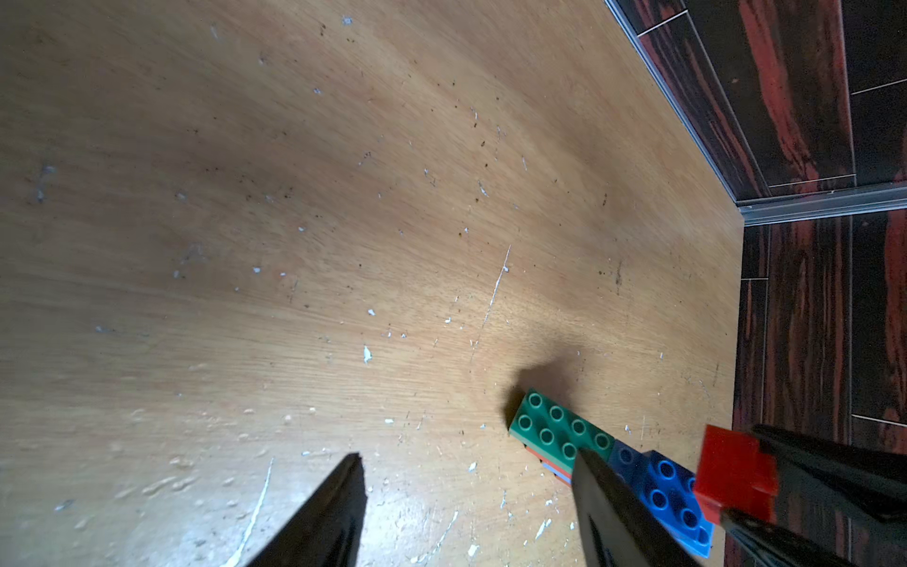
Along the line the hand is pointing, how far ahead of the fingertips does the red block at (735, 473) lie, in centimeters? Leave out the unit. 3.2
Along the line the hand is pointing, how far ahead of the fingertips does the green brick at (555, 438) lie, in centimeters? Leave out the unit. 8.7
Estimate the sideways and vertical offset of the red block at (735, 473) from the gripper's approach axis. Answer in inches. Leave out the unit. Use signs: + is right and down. (4.9, 2.0)
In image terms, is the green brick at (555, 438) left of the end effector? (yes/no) No.
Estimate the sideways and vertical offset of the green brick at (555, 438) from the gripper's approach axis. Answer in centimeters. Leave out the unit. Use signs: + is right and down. (6.3, 9.5)
